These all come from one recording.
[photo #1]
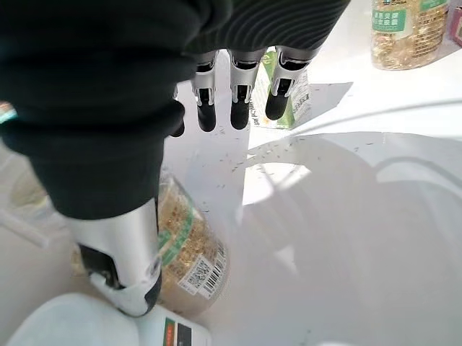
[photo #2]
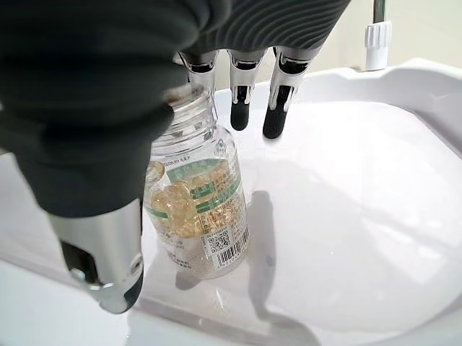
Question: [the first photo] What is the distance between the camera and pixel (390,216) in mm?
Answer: 110 millimetres.

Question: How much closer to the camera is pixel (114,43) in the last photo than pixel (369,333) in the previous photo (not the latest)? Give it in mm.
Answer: 39 millimetres.

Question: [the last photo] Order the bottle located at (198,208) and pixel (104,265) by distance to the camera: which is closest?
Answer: Pixel (104,265).

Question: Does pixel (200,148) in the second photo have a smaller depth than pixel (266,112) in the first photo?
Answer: Yes.

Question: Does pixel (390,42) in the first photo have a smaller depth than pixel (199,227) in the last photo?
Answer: No.

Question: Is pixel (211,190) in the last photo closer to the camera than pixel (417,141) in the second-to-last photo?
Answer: Yes.

